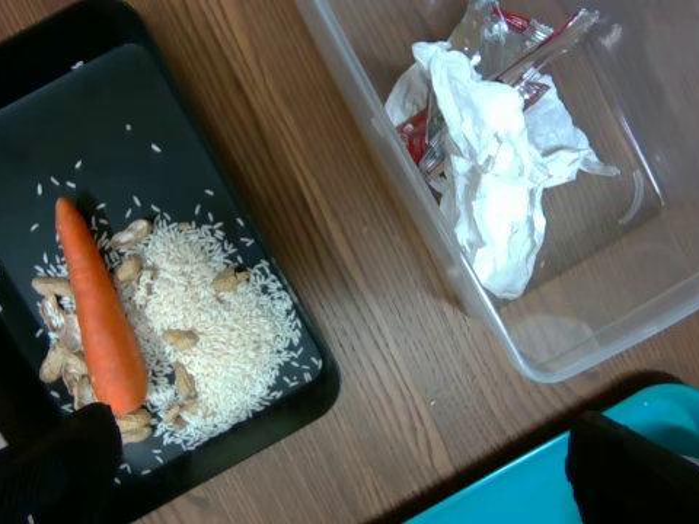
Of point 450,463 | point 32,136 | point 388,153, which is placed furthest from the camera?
point 450,463

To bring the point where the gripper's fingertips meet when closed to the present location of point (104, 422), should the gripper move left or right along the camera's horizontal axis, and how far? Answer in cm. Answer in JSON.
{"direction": "left", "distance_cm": 4.5}

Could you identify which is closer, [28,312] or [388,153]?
[388,153]

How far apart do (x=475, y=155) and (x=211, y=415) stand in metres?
0.229

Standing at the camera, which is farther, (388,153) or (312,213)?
(312,213)

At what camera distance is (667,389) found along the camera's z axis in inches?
12.89

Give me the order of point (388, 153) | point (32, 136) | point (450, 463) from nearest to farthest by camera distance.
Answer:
point (388, 153)
point (32, 136)
point (450, 463)

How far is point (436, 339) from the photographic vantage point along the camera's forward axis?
0.323 meters

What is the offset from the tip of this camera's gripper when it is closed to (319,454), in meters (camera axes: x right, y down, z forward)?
(-0.019, 0.098, 0.226)

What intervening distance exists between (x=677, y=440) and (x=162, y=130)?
0.415 metres

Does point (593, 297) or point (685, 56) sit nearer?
point (685, 56)

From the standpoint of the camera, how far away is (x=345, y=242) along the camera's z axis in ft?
1.030

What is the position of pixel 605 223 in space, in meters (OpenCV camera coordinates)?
(0.177, -0.027, 0.327)

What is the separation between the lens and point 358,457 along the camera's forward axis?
32.4cm

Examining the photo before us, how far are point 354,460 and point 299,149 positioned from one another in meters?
0.213

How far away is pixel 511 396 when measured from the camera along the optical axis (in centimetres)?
32.9

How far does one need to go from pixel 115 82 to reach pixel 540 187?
27.3 cm

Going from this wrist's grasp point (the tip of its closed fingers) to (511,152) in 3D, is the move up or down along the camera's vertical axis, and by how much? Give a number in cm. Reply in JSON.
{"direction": "up", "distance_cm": 9.3}

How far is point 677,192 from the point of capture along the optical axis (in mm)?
319

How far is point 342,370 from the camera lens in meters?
0.319

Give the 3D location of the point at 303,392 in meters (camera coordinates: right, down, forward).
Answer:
(-0.031, 0.087, 0.315)

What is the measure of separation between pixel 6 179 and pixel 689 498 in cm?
35.7

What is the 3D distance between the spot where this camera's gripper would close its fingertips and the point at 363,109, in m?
0.203

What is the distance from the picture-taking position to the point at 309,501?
32.3cm

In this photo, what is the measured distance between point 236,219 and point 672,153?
28.8 cm

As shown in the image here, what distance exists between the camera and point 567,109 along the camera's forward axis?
0.318 metres

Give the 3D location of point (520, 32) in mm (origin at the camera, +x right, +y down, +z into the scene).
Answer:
(106, -143, 293)
